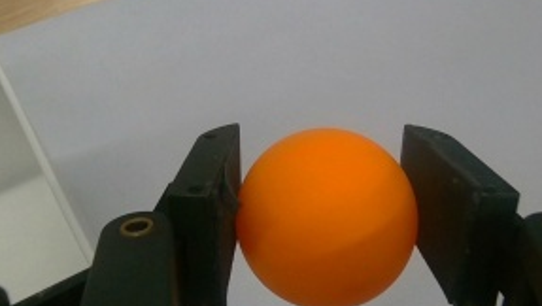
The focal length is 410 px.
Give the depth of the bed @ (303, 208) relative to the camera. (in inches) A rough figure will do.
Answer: I don't see a bed.
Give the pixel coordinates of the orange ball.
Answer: (325, 216)
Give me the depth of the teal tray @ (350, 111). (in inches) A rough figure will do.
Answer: I don't see the teal tray anywhere in the frame.
